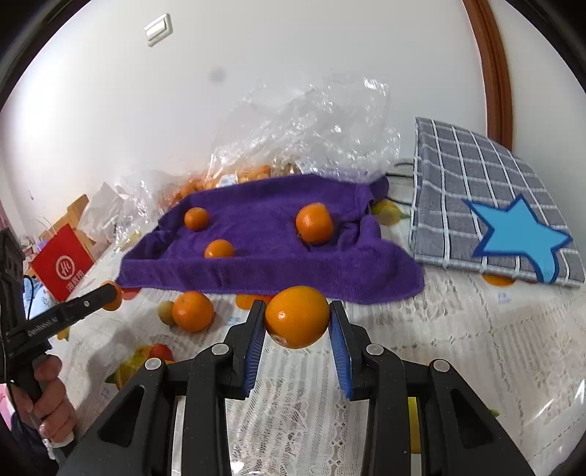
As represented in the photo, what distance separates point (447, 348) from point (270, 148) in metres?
0.454

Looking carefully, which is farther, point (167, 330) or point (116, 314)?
point (116, 314)

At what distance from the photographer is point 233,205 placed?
0.383 metres

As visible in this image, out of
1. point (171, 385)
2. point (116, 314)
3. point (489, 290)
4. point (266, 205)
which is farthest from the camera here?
point (266, 205)

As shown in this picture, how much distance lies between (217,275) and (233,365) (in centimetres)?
15.3

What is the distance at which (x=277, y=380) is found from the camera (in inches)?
5.52

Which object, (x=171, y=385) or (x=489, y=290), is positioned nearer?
(x=171, y=385)

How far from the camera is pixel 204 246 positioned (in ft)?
0.977

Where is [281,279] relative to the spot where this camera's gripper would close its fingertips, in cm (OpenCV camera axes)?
(-1.5, -1.0, 6.8)

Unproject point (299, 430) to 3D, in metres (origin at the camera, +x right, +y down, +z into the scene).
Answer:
(0.001, 0.112, 0.107)

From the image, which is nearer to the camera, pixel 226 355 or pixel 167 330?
pixel 226 355

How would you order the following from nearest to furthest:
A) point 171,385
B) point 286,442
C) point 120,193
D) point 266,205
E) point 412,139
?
point 171,385
point 286,442
point 266,205
point 412,139
point 120,193

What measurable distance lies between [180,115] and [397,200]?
56.9 centimetres

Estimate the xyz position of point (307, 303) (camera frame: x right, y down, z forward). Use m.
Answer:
(0.005, 0.026, 0.106)

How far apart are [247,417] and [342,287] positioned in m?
0.125

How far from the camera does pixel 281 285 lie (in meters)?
0.200

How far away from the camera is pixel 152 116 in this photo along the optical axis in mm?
471

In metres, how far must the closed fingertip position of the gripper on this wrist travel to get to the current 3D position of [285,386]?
0.059

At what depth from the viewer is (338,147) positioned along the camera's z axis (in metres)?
0.343

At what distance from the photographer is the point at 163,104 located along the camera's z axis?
0.449 meters

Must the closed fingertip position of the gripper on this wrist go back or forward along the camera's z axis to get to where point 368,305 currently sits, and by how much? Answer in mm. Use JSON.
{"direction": "forward", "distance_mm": 47}

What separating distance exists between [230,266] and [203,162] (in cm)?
47.3

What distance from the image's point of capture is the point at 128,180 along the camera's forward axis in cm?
37.2

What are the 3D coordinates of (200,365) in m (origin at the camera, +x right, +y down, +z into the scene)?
(-0.034, 0.041, 0.067)

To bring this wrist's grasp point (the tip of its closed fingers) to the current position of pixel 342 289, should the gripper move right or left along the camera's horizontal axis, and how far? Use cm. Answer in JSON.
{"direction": "right", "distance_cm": 3.6}

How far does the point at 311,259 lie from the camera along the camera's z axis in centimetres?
18.2

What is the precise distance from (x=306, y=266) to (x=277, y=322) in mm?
86
